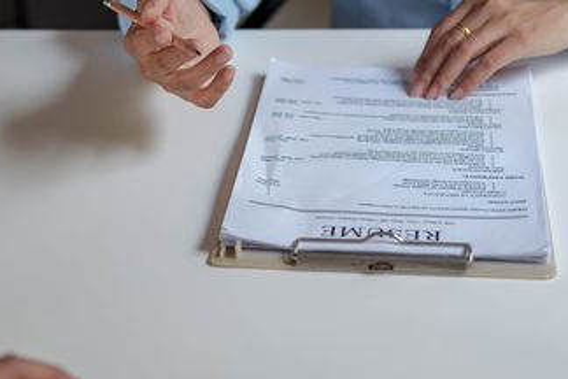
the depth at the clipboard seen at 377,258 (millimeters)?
approx. 920 millimeters
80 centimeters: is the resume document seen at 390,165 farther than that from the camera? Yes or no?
yes
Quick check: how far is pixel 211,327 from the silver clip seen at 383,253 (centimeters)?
approx. 12.4 centimeters
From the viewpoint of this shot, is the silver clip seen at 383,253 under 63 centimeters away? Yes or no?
no
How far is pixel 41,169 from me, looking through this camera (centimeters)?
approx. 104.2 centimeters
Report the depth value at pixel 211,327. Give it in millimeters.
approx. 895 millimeters
